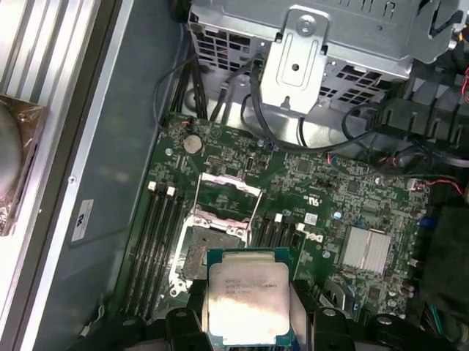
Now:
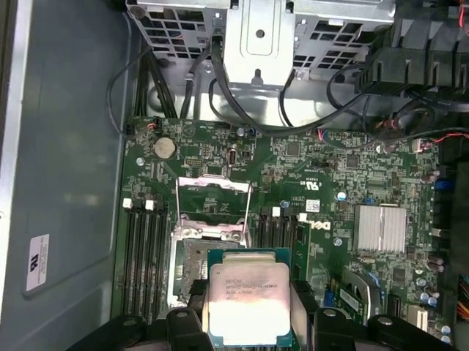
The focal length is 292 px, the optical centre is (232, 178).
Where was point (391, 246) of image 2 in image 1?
[372, 267]
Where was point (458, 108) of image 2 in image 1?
[448, 161]
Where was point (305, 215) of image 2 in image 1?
[302, 225]
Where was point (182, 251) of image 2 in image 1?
[190, 236]
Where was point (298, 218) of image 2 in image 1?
[296, 227]
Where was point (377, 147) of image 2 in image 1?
[377, 179]
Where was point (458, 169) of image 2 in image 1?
[442, 211]
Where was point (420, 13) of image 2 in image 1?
[431, 76]
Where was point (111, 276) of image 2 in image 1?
[124, 246]
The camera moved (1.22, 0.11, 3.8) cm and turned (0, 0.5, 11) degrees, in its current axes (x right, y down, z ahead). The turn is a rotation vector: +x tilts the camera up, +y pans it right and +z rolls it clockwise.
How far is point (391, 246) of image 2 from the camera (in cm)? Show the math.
Match in image 1: (372, 267)
Lens distortion: small
Without the rotation = (372, 267) rotated by (0, -0.5, -11) degrees = (383, 239)
Shift in x = 383 - 391 = -8 px, too small to triangulate
Depth by eye ≈ 26.7 cm
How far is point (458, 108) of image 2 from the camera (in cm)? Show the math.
Match in image 1: (448, 161)
Lens distortion: small
Without the rotation = (448, 161) rotated by (0, -0.5, -11) degrees = (437, 121)
Shift in x = 437 - 458 = -21 px
Pixels from centre = 437 - 232 = 205 px
Depth = (focal length × move right - pixels from centre × move ahead) / shift = (292 × 1.22 - 205 × 3.8) / (-21) = (356.24 - 779) / (-21) = -422.76 / (-21) = 20.1 cm
